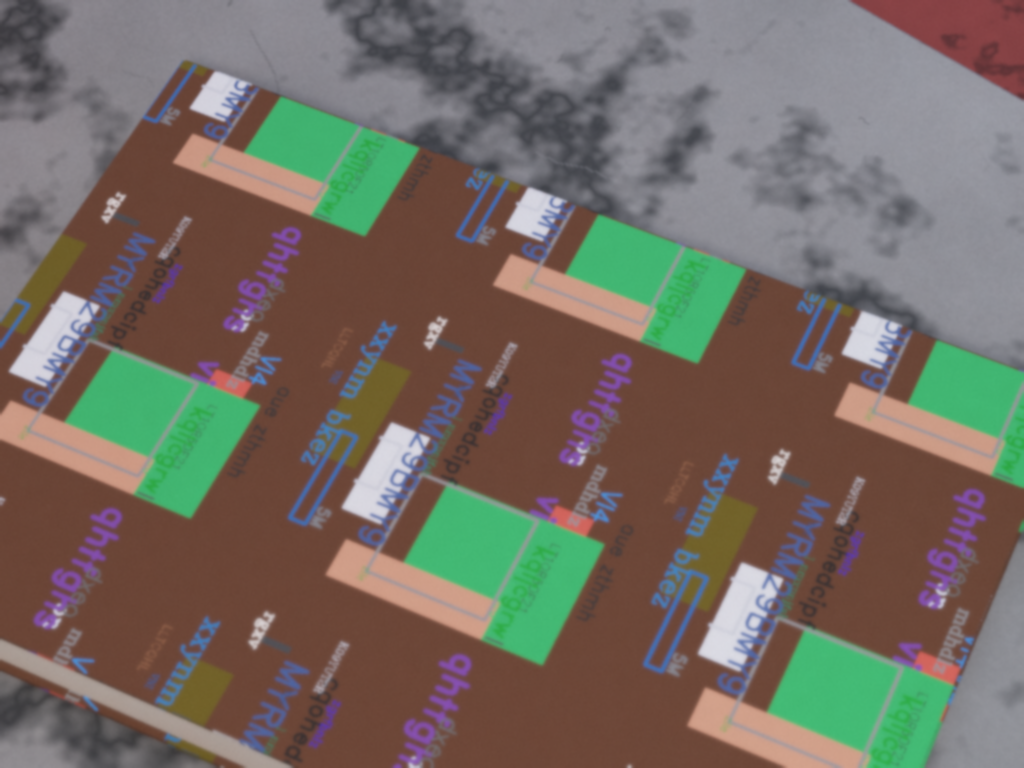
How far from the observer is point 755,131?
0.488 meters

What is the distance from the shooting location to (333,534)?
0.424 metres

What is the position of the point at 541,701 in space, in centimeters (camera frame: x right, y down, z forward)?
(0.5, 4.9, 40.7)

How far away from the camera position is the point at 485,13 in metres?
0.504

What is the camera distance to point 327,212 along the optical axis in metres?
0.460

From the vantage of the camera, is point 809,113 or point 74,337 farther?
point 809,113

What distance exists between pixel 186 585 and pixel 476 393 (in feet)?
0.193

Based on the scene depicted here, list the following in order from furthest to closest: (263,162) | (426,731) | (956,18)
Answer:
(956,18) > (263,162) > (426,731)

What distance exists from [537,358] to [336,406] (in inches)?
1.38

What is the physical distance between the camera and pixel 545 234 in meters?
0.457

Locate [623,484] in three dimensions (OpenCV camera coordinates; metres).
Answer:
(0.018, 0.016, 0.429)

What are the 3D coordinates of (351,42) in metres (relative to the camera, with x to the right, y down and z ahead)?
(-0.031, -0.065, 0.500)

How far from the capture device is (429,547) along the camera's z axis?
42.2cm

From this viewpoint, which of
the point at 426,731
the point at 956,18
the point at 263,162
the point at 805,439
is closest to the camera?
the point at 426,731

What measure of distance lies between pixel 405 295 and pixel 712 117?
77mm

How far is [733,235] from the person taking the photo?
47.5 cm

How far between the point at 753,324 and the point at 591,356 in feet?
0.094

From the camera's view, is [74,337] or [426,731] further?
[74,337]

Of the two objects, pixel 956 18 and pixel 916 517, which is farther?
pixel 956 18

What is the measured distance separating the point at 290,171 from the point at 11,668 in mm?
102

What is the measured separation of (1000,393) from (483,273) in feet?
0.296

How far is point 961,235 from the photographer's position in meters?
0.475

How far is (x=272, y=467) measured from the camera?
431mm
